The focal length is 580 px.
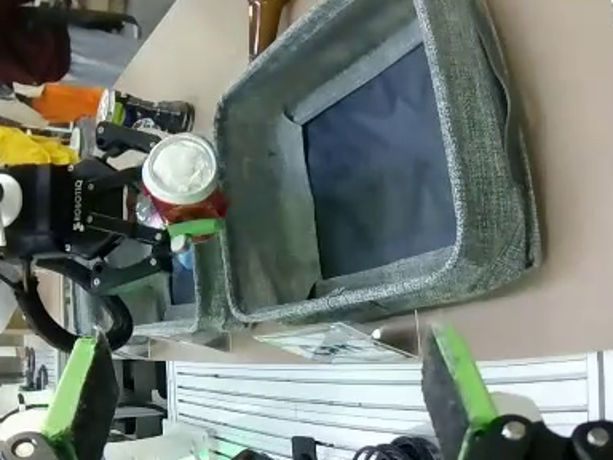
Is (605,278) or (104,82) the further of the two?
(104,82)

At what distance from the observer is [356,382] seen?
0.72 m

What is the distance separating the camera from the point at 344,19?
431 millimetres

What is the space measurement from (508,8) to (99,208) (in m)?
0.34

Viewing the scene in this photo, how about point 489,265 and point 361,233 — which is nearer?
point 489,265

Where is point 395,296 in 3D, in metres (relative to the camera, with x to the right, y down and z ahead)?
(0.056, 0.042, 0.364)

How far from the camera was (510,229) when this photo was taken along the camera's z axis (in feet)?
1.12

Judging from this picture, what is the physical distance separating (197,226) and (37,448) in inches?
11.59

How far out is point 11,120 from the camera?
8.403ft

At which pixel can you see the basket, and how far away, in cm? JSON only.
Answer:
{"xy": [492, 200], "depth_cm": 33.5}

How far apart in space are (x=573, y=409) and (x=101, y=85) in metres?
2.27

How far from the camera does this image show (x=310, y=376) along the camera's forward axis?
80.2 cm

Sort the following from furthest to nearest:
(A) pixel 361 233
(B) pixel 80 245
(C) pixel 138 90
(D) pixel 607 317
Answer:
(C) pixel 138 90 > (A) pixel 361 233 > (B) pixel 80 245 > (D) pixel 607 317

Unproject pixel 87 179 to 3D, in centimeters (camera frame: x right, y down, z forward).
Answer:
(-16.6, -3.7, 41.8)

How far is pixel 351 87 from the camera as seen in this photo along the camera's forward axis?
510mm

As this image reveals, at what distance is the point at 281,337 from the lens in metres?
0.56

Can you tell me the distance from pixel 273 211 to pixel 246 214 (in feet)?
0.10

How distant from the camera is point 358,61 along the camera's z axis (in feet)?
1.63
